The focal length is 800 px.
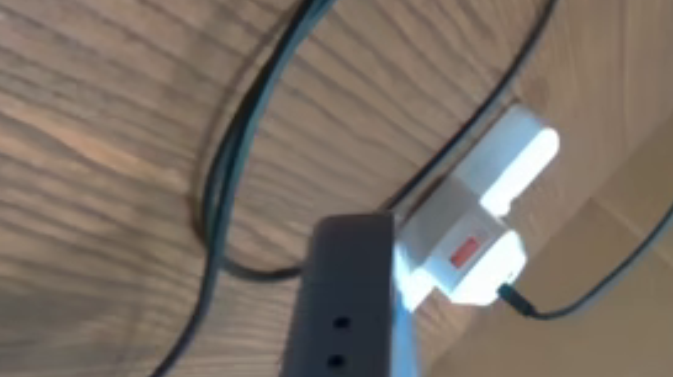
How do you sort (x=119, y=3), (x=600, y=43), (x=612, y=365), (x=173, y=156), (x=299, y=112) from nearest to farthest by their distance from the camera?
1. (x=119, y=3)
2. (x=173, y=156)
3. (x=299, y=112)
4. (x=600, y=43)
5. (x=612, y=365)

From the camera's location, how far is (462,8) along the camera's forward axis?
1.048 ft

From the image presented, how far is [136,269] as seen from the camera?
0.280 metres

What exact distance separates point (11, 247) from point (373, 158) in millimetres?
170

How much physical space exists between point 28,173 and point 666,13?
455 mm

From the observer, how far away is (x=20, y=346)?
26.2cm

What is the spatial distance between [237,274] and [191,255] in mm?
39

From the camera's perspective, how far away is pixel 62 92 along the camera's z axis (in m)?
0.201

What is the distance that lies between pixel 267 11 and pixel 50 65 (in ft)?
0.219

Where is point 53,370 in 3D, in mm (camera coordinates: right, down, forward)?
(-100, 65, 288)

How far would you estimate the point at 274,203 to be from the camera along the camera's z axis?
320 millimetres

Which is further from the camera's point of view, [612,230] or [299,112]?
[612,230]

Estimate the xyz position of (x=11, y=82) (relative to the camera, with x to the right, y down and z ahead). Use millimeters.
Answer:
(-73, -23, 188)

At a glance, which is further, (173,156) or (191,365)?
(191,365)

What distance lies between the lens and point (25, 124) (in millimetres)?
199

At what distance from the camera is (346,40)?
10.86 inches

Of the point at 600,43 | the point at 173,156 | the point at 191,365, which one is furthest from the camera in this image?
the point at 600,43

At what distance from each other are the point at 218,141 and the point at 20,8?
0.093m

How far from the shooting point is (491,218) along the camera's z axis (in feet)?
1.383

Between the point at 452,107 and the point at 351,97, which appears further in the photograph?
the point at 452,107

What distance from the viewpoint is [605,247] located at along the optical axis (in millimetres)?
788

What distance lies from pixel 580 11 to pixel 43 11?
1.012ft

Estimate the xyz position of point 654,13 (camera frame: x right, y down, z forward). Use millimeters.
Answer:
(206, -113, 513)
